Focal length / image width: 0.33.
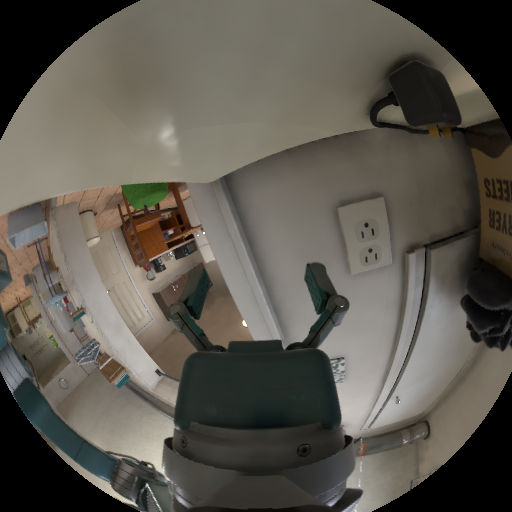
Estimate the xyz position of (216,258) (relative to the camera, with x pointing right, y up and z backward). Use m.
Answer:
(-0.061, -0.004, -0.257)

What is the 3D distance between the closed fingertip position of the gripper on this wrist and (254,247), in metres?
0.131

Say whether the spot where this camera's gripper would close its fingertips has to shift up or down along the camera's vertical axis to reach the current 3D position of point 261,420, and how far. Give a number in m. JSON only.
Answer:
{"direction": "down", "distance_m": 0.036}

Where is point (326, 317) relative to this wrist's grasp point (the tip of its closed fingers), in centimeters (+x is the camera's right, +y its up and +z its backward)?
(3.5, -1.9, 4.3)

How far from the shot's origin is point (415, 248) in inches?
6.67

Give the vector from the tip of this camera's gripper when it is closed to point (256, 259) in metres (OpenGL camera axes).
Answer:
(0.001, 0.007, -0.134)

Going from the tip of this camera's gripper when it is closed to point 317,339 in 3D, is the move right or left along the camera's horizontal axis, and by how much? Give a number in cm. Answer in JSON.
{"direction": "right", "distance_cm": 2.9}

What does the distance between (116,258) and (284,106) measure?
3545 millimetres

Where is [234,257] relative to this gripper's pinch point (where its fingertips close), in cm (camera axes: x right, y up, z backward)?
(-3.2, 1.0, -12.8)

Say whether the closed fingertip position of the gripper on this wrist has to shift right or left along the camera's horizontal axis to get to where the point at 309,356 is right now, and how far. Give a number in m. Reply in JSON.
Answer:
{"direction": "right", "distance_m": 0.019}

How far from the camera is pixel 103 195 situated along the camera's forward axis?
1163 millimetres

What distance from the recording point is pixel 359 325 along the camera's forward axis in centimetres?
24.2

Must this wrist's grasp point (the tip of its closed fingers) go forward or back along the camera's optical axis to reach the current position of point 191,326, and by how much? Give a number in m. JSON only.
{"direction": "back", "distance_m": 0.042}

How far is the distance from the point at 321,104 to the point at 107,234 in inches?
142.66

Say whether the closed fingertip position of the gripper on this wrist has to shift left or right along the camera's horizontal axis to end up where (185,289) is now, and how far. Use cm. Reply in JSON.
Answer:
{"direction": "left", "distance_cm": 4.5}

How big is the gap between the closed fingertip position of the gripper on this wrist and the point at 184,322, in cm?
6.0

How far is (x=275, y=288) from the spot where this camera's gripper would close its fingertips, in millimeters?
151

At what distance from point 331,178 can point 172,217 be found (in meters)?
3.859

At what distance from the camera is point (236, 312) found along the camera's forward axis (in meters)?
3.205

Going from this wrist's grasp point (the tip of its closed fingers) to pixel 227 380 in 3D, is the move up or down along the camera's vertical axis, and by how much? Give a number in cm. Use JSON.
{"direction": "down", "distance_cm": 2.8}
